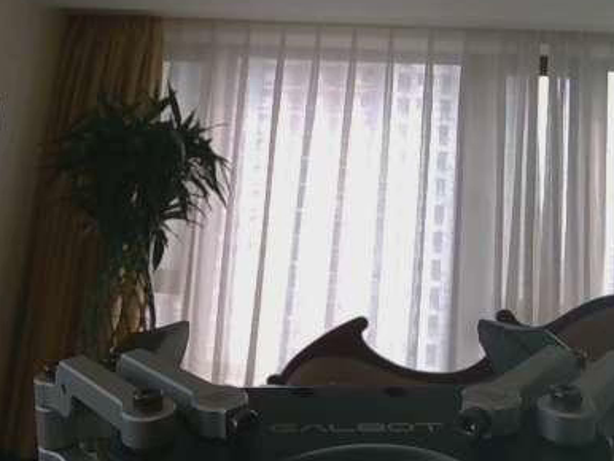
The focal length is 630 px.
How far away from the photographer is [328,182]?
3140 mm

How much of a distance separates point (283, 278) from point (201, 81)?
1129 millimetres

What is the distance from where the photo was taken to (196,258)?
320.6cm

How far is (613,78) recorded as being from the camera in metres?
3.043

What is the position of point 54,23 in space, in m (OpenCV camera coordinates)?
(-1.290, -1.062, 3.116)

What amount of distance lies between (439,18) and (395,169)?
0.751 meters

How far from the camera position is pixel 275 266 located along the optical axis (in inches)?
123.63

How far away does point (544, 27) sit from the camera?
2910mm

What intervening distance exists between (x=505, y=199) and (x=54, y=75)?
2.357m

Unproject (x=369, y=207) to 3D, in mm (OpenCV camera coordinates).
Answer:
(309, -117, 3106)

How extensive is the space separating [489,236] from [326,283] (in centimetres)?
81.9

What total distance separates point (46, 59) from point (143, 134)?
1.150 m

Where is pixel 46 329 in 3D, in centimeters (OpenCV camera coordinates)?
(-126.2, 48.0, 305.1)

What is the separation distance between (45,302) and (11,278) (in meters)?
0.196

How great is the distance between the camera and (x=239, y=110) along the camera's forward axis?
3231mm

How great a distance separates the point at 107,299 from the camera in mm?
2441

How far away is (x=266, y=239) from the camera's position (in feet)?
10.334

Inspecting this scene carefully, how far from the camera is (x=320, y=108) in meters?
3.171
